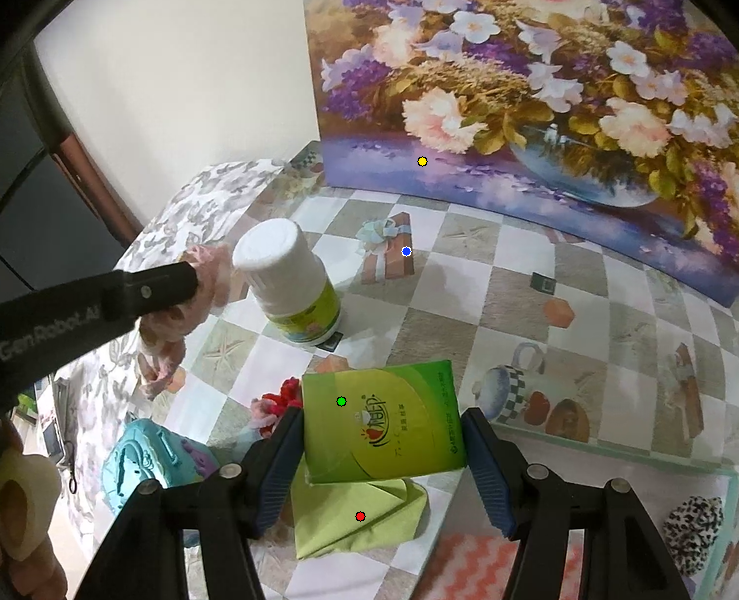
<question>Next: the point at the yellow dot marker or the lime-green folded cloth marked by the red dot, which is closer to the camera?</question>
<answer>lime-green folded cloth marked by the red dot</answer>
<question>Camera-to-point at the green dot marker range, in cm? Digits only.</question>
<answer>11.3</answer>
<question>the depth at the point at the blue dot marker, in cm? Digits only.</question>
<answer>30.0</answer>
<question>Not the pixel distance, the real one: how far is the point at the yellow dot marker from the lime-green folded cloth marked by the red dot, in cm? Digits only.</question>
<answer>34.2</answer>
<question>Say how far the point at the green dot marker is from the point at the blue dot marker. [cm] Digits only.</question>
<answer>21.2</answer>
